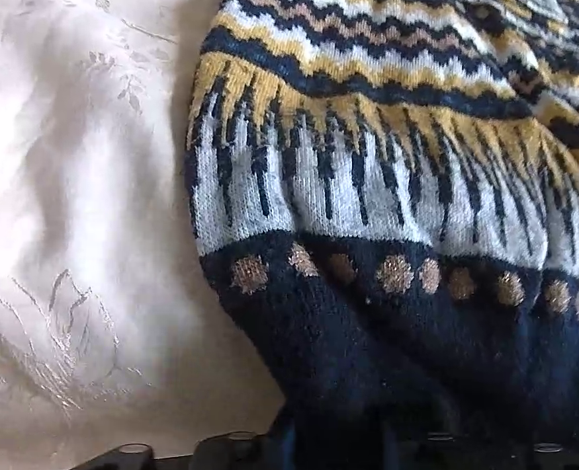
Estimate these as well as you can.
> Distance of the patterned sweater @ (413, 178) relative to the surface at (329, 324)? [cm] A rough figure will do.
~6 cm.
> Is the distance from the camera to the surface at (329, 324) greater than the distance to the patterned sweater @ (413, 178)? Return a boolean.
False
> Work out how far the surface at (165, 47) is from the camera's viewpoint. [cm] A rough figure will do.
~19 cm.
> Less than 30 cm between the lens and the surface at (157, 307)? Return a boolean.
True
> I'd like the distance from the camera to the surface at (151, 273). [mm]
~140 mm.
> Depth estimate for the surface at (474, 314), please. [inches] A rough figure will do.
~6 in.
